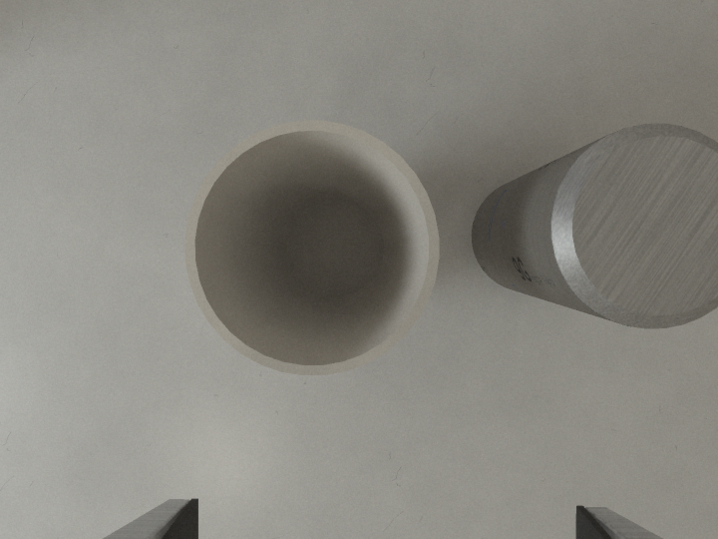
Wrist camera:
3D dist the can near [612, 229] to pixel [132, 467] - 25.0 cm
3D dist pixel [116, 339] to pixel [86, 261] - 4.1 cm
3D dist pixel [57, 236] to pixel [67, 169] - 3.3 cm
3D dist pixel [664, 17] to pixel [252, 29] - 19.4 cm
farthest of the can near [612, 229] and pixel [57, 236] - pixel [57, 236]
